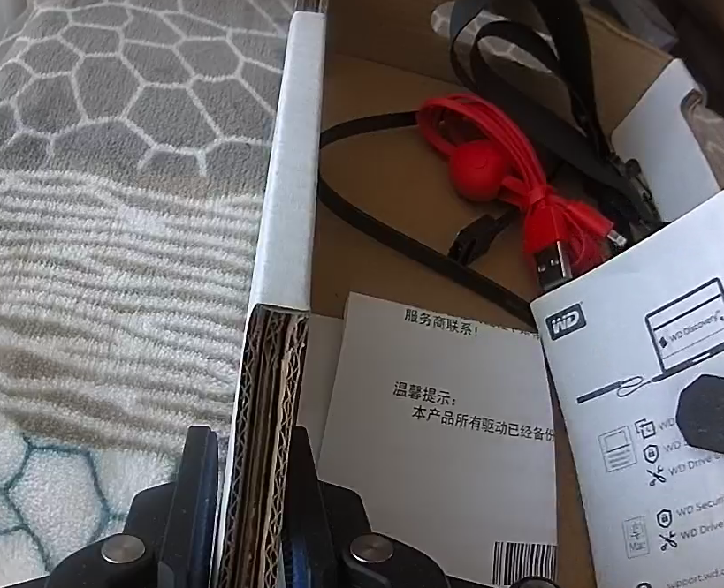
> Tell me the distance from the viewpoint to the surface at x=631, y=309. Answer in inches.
It's 6 in away.
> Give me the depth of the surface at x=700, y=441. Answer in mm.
It's 119 mm away.
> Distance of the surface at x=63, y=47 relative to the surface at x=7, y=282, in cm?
Around 12 cm.
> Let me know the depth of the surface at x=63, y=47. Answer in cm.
19 cm from the camera.
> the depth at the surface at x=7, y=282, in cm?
Depth: 14 cm.
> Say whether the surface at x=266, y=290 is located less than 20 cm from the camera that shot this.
Yes.
